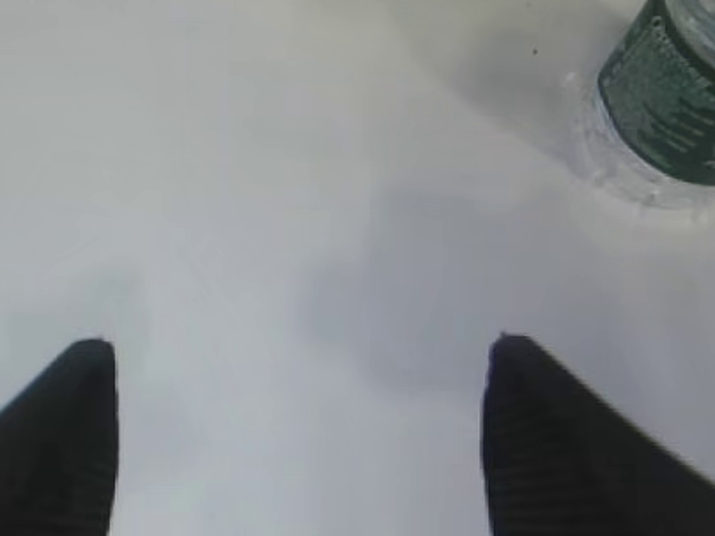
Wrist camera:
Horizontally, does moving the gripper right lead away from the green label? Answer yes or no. no
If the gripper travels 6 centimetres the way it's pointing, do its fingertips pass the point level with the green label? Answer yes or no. no
